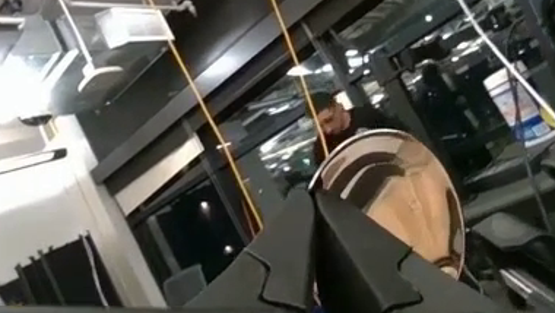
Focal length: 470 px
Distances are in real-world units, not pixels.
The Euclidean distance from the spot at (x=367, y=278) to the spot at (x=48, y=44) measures 3.51 meters.
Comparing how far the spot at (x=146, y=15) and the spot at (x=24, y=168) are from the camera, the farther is the spot at (x=24, y=168).
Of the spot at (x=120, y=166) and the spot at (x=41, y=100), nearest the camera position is the spot at (x=41, y=100).
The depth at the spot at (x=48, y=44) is 3.11 meters.
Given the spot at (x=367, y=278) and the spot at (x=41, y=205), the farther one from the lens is the spot at (x=41, y=205).
